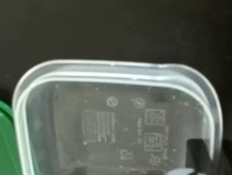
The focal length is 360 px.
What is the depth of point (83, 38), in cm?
17.6
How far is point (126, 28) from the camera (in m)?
0.170
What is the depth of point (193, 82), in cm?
16.5
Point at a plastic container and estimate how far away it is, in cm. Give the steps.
Location: (118, 138)
Opposite edges: (21, 157), (206, 78)
Apparent size = √((206 - 21)² + (157 - 78)²) = 201 px
Physical size ≈ 10.4 cm
Depth = focal length · physical size / apparent size = 360 · 10.4 / 201 = 18.6 cm
